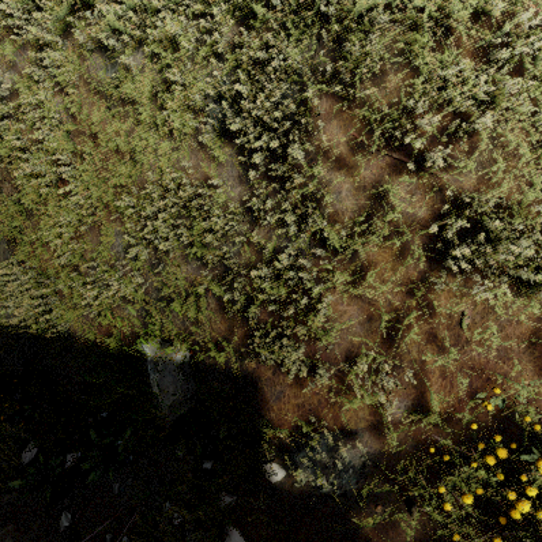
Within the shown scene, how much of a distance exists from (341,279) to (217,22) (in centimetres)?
159

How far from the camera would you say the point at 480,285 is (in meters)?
2.46

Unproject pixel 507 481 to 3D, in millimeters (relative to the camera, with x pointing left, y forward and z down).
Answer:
(-1113, 2252, 1004)

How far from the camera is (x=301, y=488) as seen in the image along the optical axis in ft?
8.01

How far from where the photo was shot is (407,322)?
238 centimetres

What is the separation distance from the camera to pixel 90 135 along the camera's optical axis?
2.74 meters

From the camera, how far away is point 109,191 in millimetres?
2743

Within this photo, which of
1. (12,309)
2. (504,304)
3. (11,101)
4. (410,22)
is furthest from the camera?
(12,309)

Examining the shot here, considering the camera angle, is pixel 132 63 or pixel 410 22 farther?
pixel 132 63

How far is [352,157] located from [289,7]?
835 mm

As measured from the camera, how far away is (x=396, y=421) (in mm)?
2538

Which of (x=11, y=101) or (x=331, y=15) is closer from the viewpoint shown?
(x=331, y=15)

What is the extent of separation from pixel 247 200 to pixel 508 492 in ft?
6.39

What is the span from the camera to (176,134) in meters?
2.56

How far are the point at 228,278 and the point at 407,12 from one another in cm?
164

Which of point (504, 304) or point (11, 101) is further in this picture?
point (11, 101)

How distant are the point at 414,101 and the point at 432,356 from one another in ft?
4.36

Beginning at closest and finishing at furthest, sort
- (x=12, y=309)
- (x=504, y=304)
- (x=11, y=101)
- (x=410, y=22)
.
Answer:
(x=410, y=22)
(x=504, y=304)
(x=11, y=101)
(x=12, y=309)

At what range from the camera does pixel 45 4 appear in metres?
2.58

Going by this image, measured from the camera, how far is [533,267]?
95.4 inches

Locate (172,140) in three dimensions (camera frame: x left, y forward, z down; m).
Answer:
(0.60, 2.55, -0.78)

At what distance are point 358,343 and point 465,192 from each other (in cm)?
99

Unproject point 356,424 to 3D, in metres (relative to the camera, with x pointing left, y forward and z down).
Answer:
(-0.47, 2.57, 0.87)
